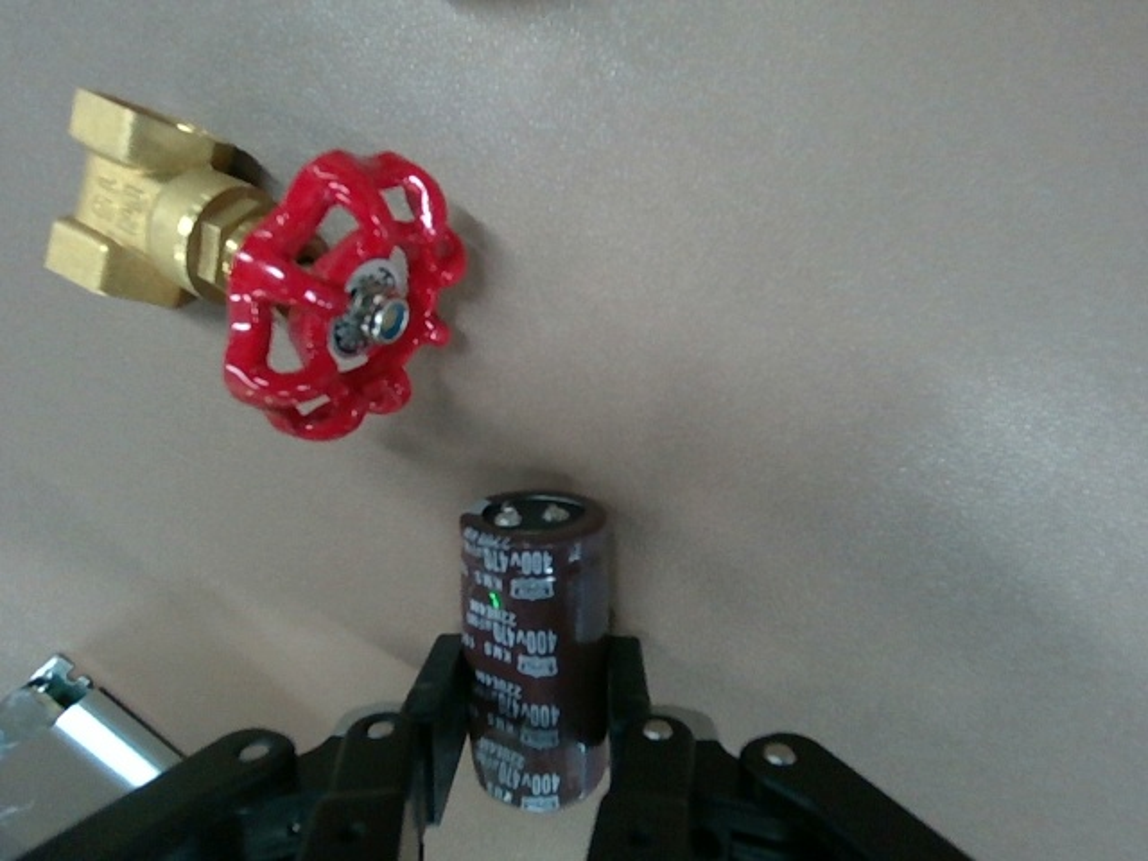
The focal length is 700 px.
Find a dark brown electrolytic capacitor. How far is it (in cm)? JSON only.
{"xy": [533, 594], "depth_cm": 13.4}
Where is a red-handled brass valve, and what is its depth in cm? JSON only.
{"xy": [338, 296], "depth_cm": 10.4}
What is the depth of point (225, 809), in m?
0.098
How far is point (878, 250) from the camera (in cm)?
13.9
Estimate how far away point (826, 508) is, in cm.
15.3
